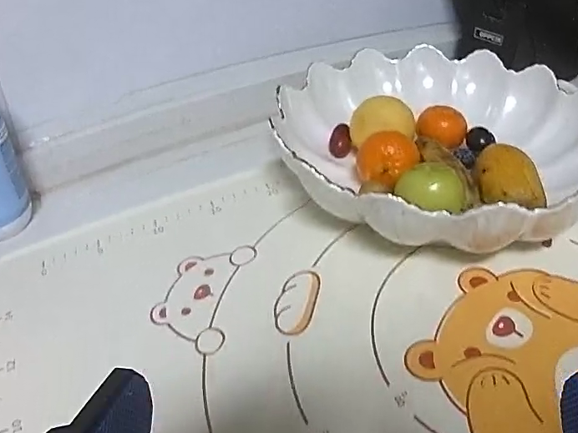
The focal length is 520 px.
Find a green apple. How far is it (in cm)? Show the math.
Pixel: (428, 186)
Edge pixels: (396, 184), (465, 189)
Size in the image = sqrt((465 - 396)^2 + (189 - 184)^2) = 69 px
True size: about 4.8 cm
Distance from the camera = focal length * true size / size in the image = 520 * 4.8 / 69 = 36.2 cm
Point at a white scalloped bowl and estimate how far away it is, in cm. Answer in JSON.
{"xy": [554, 122], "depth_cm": 44.6}
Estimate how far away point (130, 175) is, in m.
0.445
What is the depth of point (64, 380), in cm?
26.5
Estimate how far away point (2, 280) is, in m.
0.330
